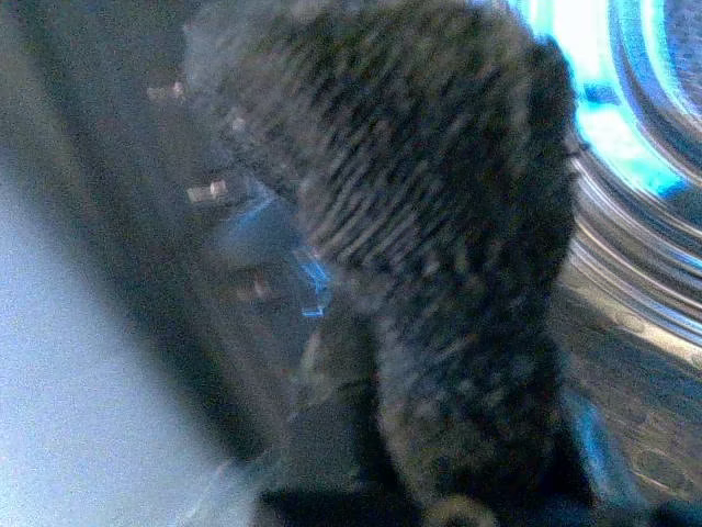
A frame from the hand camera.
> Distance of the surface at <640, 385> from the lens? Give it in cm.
About 39.4cm.
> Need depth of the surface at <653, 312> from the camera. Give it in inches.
About 17.0in.
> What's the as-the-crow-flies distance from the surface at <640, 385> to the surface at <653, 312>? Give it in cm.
About 8.1cm.
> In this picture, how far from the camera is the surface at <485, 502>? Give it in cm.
About 6.5cm.
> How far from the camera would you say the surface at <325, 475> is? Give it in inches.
About 2.8in.
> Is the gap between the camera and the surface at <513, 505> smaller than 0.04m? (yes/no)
No.
